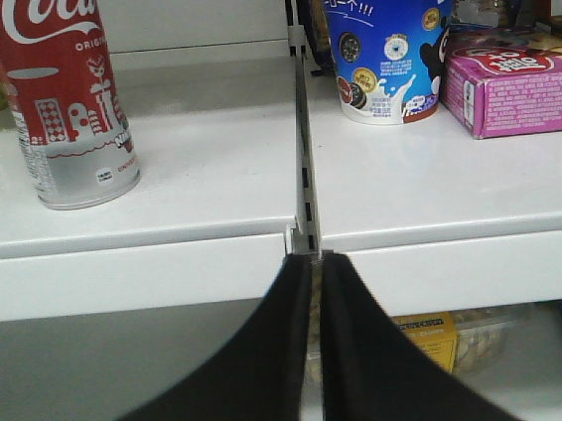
What forward distance along the gripper's axis separates the fingertips from the coke? Round it.
12 centimeters.

Determine if the coke is positioned left of the end effector. (yes/no)
Yes.

In the tool frame, what's the up-or-down component of the offset to the coke from the tool axis? Round it.
3 centimeters up.

